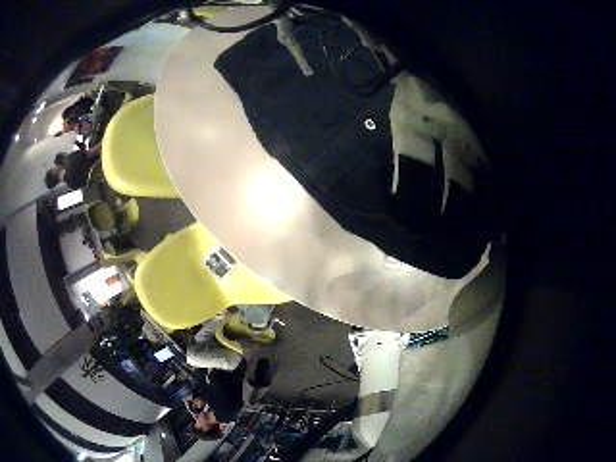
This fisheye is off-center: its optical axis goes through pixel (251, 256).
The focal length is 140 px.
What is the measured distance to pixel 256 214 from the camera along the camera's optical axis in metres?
0.19

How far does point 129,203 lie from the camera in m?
1.84

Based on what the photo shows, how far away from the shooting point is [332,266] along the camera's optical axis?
0.17m

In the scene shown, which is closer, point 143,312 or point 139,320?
point 143,312

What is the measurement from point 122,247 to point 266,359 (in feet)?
11.53

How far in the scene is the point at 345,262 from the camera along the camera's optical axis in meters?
0.15

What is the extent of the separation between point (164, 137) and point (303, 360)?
205.4 centimetres

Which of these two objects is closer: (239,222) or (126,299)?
(239,222)

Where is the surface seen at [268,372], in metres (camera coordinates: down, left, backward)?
(1.079, -0.163, -1.102)

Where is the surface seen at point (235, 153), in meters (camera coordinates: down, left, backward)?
(-0.136, 0.020, -0.164)

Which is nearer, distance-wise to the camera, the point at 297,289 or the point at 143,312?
the point at 297,289

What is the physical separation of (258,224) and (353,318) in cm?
19.5

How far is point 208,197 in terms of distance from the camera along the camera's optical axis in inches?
8.46

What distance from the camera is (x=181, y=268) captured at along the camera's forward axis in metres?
0.70

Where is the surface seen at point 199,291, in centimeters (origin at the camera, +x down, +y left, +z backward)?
(19.0, 27.7, -73.5)

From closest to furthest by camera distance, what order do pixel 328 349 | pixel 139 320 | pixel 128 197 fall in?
1. pixel 328 349
2. pixel 128 197
3. pixel 139 320

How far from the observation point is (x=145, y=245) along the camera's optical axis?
2.35 m

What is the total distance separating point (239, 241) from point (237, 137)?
147 mm

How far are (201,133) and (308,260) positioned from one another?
0.807 feet

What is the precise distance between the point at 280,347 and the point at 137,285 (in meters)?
1.59

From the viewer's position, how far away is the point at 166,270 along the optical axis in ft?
2.07

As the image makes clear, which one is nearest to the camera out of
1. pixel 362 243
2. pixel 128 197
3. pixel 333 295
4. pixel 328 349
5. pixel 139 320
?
pixel 362 243

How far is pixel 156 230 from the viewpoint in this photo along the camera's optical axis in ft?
6.29
